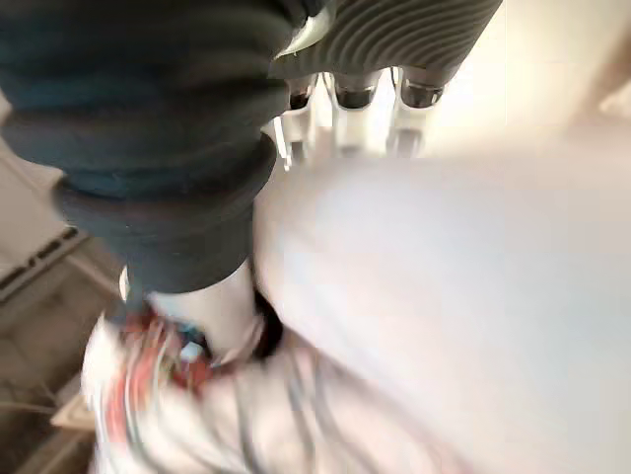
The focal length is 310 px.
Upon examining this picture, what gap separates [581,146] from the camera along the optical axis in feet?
0.440

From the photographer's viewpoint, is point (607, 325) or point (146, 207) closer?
point (146, 207)

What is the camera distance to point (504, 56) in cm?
14.8

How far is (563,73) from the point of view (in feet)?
0.455

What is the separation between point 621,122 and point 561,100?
0.026 meters

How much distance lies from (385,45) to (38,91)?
0.247 ft

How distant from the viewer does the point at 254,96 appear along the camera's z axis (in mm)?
58

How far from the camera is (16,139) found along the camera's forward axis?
0.048 m

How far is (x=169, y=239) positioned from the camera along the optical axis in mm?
82

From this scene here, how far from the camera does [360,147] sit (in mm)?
150

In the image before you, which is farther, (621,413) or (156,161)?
(621,413)

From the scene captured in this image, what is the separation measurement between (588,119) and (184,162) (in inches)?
6.70

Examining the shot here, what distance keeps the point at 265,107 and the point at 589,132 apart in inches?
5.98

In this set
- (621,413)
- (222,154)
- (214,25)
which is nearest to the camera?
(214,25)

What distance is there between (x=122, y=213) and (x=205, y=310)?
6.9 centimetres

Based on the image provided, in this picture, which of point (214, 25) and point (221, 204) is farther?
point (221, 204)

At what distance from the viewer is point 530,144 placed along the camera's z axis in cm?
13.9

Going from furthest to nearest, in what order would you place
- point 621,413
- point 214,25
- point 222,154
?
1. point 621,413
2. point 222,154
3. point 214,25

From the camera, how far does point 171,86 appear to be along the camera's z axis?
51 millimetres

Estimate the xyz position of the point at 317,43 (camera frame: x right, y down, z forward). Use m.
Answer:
(0.004, -0.052, 0.078)

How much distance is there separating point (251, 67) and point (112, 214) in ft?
0.137

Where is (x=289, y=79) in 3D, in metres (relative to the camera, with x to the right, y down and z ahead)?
(-0.004, -0.052, 0.095)

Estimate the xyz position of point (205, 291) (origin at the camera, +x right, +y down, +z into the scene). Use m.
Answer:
(-0.039, 0.016, 0.124)
